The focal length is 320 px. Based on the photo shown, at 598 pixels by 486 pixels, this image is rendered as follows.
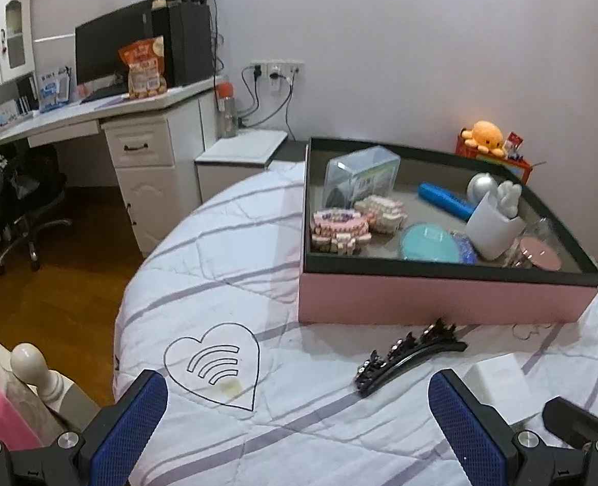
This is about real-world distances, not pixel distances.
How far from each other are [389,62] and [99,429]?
147.2 cm

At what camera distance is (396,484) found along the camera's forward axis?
12.5 cm

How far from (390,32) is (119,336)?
1.43 metres

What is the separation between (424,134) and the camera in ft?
4.39

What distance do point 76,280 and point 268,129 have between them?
117.3cm

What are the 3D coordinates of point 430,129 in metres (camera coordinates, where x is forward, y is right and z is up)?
(1.317, 0.602, 0.540)

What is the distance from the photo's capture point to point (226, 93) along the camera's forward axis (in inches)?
49.77

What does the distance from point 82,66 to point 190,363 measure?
177.7 centimetres

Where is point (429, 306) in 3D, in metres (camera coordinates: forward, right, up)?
(0.207, 0.092, -0.043)

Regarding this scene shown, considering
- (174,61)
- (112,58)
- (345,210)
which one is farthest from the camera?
(112,58)

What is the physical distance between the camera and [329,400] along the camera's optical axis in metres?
0.17

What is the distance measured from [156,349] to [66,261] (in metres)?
1.59

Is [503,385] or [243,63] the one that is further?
[243,63]

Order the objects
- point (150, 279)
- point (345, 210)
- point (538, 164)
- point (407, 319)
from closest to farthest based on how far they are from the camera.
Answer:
1. point (407, 319)
2. point (150, 279)
3. point (345, 210)
4. point (538, 164)

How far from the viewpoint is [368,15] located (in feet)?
3.51

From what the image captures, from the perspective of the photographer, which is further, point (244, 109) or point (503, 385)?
point (244, 109)

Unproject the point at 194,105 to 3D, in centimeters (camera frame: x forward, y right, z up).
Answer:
(112.8, -40.7, 55.4)

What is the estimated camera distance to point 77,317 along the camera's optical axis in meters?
1.05

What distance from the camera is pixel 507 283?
0.19 metres

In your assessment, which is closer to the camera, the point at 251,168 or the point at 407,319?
the point at 407,319

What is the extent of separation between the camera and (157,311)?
0.714 ft

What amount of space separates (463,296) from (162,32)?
128.4 centimetres

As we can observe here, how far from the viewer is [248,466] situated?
0.13 metres
